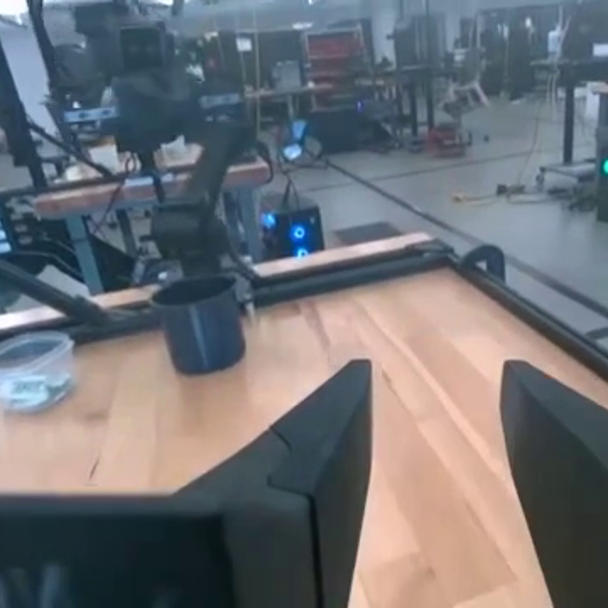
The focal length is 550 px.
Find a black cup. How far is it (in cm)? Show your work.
Pixel: (210, 338)
Endpoints: (165, 330), (240, 319)
Span in the image = sqrt((240 - 165)^2 + (330 - 319)^2) = 76 px
Physical span: about 8.2 cm
Depth = focal length * physical span / span in the image = 550 * 8.2 / 76 = 59.3 cm
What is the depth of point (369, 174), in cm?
479.8
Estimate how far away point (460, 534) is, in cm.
39.2
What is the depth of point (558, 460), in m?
0.079
